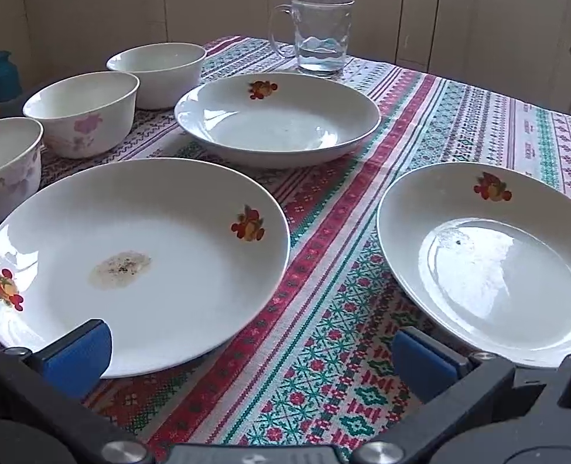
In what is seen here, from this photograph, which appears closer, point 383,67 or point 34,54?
point 383,67

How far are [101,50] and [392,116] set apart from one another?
140.9cm

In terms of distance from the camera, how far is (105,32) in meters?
1.40

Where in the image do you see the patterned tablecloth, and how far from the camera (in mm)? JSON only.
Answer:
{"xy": [315, 386], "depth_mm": 201}

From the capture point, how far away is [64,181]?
0.28 m

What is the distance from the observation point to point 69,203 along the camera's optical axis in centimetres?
27.5

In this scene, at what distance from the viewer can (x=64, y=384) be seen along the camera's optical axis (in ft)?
0.31

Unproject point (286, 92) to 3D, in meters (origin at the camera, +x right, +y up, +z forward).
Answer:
(0.002, 0.146, 0.443)

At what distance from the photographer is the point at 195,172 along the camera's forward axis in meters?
0.30

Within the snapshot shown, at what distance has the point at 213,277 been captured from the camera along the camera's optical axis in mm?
249

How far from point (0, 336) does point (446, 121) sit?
0.45 metres

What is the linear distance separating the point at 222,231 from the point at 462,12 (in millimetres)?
919

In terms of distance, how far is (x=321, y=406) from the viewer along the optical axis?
193 mm

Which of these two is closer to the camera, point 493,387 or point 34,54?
point 493,387

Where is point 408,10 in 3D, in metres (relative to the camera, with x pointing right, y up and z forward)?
(0.309, 0.537, 0.941)

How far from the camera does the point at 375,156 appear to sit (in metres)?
0.38

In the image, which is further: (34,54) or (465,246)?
(34,54)

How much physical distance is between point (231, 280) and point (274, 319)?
0.03 metres
